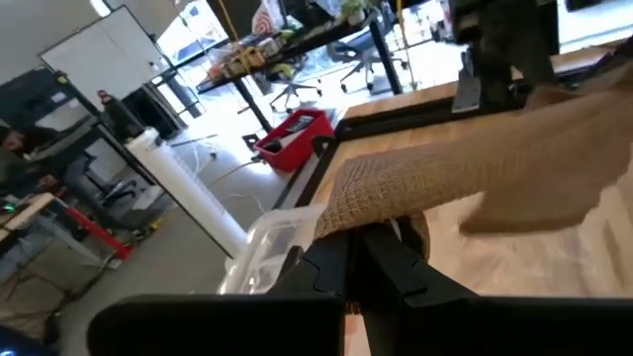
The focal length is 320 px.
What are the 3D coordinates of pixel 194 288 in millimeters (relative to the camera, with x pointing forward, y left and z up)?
(2090, 822, -703)

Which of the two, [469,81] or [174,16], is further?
[174,16]

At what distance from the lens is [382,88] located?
3.081 m

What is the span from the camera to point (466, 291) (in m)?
0.061

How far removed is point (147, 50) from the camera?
3762 millimetres

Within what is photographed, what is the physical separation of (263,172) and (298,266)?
291.5 centimetres

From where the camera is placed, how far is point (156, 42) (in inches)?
149.52

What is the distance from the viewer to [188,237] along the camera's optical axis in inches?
103.93

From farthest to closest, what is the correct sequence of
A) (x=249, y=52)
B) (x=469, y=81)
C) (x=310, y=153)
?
(x=310, y=153)
(x=249, y=52)
(x=469, y=81)

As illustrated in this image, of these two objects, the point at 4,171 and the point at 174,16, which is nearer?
the point at 4,171

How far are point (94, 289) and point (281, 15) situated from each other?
3027mm

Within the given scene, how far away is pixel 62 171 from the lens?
2.761 meters

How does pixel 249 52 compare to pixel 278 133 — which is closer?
pixel 249 52

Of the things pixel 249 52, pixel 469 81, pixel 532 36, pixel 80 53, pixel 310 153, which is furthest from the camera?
pixel 80 53

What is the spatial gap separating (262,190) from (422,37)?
7.280 feet

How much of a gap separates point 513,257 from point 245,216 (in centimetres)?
224.5

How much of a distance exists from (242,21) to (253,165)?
1.524m

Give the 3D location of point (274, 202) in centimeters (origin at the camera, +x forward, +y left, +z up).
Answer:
(245.7, 34.5, -16.1)

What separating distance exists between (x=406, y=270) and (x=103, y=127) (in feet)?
11.645

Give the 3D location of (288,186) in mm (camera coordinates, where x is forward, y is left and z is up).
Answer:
(2545, 248, -41)

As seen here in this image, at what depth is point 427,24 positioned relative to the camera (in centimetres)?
312.6

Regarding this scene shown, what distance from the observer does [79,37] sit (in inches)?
132.95

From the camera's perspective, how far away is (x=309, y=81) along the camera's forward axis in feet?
11.791
